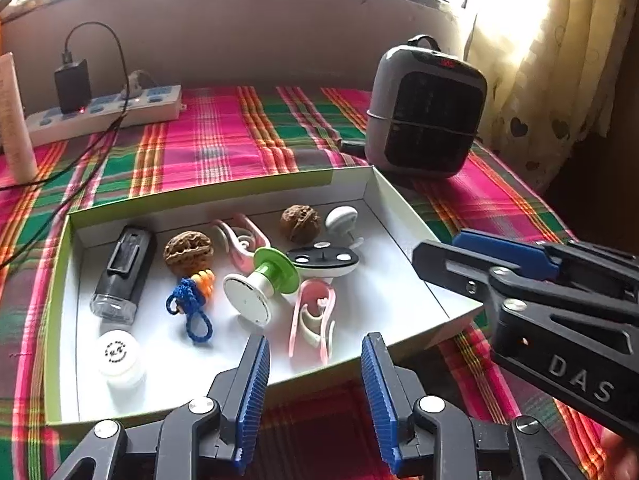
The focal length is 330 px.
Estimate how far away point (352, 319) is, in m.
0.196
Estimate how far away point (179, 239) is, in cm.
18.2
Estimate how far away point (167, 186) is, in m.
0.258
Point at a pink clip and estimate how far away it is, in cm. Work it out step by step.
Position in the image: (316, 295)
Opposite edges: (292, 318), (334, 322)
Apparent span = sqrt((334 - 292)^2 + (322 - 318)^2) = 42 px
True span ≈ 2.3 cm
Depth = focal length * true span / apparent span = 330 * 2.3 / 42 = 18.1 cm
